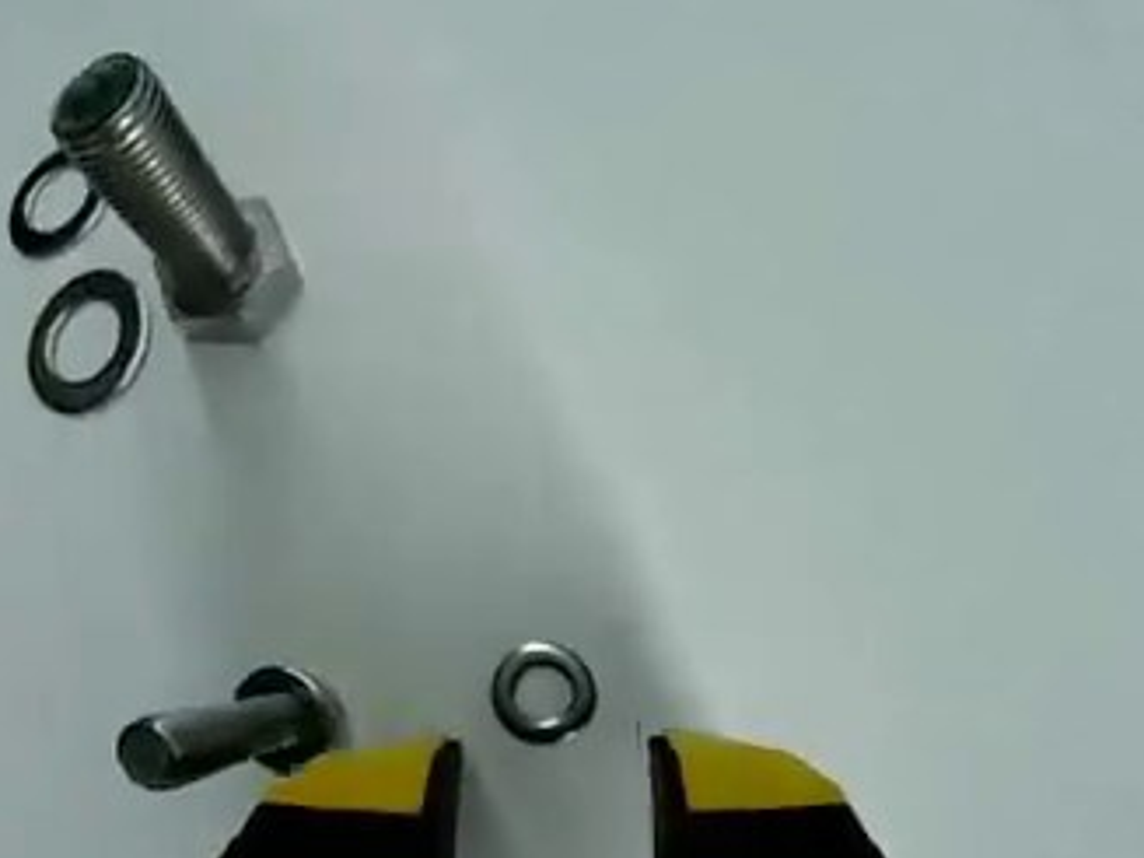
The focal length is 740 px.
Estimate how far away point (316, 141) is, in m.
0.168
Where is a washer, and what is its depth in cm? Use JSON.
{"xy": [544, 695], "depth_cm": 13.1}
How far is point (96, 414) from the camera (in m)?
0.149
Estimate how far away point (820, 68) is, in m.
0.174
